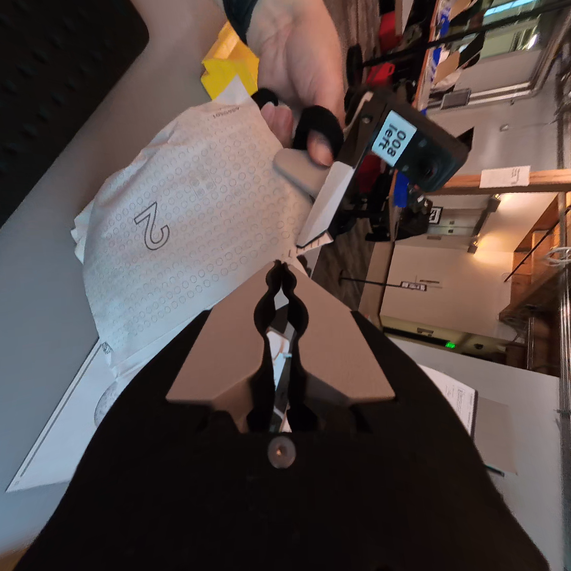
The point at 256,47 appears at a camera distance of 0.2 m.
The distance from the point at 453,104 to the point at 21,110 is 4.5 m.
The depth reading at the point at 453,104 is 3.2 m.
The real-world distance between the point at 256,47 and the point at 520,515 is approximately 5.1 m.
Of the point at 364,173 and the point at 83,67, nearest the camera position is the point at 83,67.
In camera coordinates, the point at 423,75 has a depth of 2.5 m.
